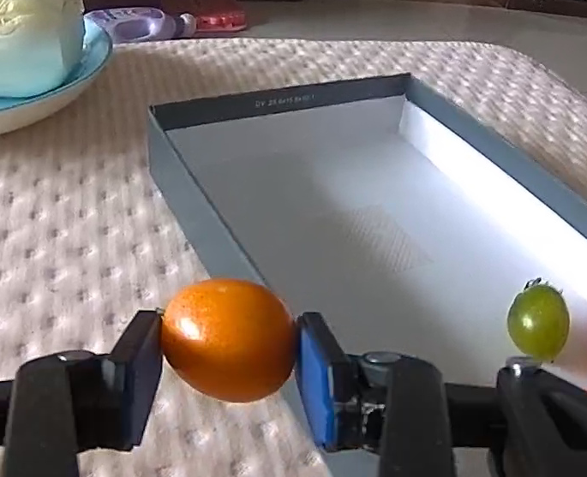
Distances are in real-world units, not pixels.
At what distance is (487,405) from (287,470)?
0.129m

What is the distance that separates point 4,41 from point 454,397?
1.132 ft

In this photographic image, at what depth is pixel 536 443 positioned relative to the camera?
7.6cm

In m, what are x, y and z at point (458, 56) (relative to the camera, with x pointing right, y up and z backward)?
(0.153, 0.164, -0.557)

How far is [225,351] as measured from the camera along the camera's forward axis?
13.8 centimetres

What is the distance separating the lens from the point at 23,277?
267mm

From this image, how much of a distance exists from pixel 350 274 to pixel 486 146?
0.119 m

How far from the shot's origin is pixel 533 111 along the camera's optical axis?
1.564 feet

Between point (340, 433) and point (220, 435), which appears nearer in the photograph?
point (340, 433)

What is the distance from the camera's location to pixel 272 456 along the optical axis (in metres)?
0.216

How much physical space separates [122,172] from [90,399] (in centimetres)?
25.7

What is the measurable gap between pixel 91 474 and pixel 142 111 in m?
0.261

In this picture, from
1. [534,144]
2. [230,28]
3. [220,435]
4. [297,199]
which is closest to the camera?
[220,435]

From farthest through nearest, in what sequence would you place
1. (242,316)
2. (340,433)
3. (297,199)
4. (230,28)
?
(230,28), (297,199), (242,316), (340,433)

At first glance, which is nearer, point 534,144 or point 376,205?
point 376,205

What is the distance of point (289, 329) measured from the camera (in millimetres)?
145

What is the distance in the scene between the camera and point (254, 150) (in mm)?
358

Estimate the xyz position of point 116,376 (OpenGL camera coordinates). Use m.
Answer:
(-0.031, -0.025, -0.109)

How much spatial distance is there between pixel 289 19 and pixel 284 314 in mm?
2046

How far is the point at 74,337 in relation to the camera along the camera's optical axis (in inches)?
9.64

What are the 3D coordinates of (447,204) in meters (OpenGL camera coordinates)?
(0.087, 0.018, -0.353)

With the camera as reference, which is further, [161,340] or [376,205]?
[376,205]

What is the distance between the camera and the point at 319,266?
0.973 feet
